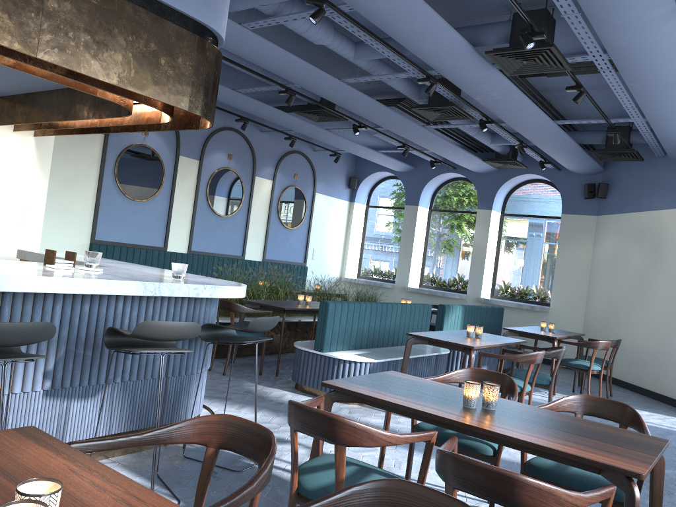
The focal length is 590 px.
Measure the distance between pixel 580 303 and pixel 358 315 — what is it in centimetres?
564

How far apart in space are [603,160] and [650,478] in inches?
285

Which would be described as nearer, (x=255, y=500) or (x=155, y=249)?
(x=255, y=500)

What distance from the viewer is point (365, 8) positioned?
185 inches

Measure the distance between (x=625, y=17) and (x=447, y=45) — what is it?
1.51m

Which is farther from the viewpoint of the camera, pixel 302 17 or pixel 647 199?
pixel 647 199

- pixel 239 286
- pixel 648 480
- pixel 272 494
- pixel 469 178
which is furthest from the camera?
pixel 469 178

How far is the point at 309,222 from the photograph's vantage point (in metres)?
12.0

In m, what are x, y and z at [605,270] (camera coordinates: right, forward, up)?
(4.40, 9.64, -0.28)

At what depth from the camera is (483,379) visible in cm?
371

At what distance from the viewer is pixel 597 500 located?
6.30ft

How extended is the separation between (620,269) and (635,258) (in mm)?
382

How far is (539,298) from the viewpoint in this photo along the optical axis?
11006 millimetres

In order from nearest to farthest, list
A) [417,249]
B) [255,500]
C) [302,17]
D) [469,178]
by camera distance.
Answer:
[255,500] < [302,17] < [469,178] < [417,249]

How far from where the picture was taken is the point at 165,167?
9.07 meters

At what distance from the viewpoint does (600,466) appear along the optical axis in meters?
2.13

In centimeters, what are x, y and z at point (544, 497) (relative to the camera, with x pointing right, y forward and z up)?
(63, 178, -74)

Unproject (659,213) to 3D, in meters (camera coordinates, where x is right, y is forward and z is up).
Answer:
(4.68, 8.54, 0.58)

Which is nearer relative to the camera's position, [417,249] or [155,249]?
[155,249]

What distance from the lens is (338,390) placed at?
283cm

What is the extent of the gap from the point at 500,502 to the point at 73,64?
2.98 metres

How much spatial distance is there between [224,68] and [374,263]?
608cm

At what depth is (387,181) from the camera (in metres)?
13.2
